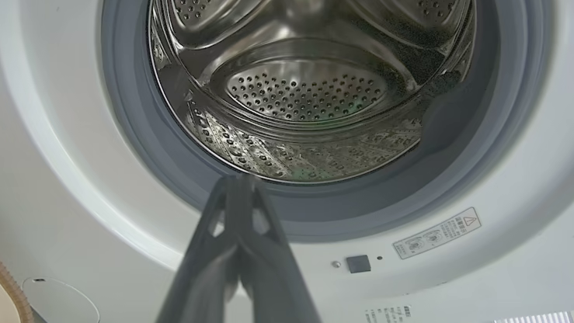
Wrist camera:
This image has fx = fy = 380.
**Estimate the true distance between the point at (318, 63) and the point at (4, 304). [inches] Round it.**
Around 23 inches.

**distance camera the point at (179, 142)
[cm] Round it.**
Around 40 centimeters.

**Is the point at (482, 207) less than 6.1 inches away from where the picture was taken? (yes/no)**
No.

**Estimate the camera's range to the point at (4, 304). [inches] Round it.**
Around 15 inches.

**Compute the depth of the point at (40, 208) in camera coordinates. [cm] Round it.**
Around 39 centimeters.

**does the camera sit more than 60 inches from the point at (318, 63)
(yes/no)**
No.

